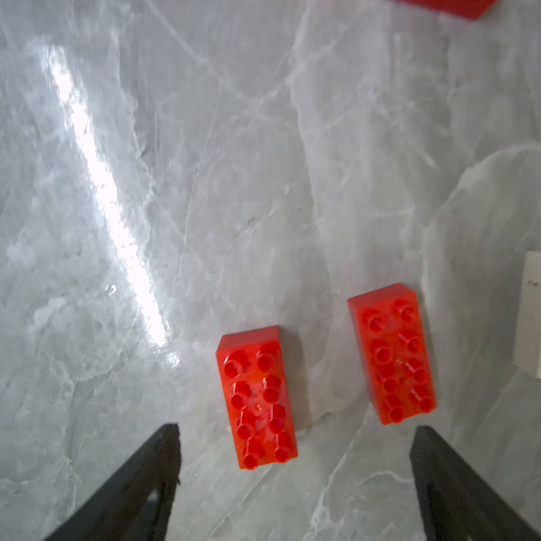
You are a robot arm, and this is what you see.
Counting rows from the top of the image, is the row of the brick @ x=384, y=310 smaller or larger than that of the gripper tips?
Smaller
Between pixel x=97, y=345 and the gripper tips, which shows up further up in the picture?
Pixel x=97, y=345
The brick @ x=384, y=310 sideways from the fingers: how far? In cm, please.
4.4 centimeters right
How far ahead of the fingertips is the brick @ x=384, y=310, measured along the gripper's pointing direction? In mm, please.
Roughly 68 millimeters
